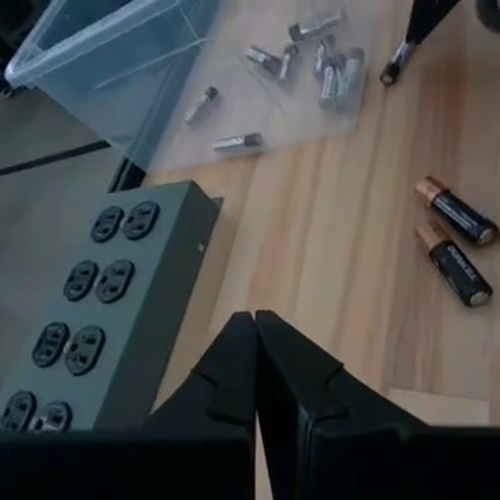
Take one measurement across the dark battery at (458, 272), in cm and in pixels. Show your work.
True span ≈ 5.1 cm
Edge pixels: (421, 226), (484, 304)
Apparent span = sqrt((484 - 421)^2 + (304 - 226)^2) = 100 px
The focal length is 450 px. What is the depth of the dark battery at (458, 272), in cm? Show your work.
Depth = focal length * true span / apparent span = 450 * 5.1 / 100 = 22.9 cm
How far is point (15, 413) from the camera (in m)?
0.29
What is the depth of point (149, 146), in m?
0.39
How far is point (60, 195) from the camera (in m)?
2.43
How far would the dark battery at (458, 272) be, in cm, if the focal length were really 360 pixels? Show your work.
Depth = focal length * true span / apparent span = 360 * 5.1 / 100 = 18.4 cm
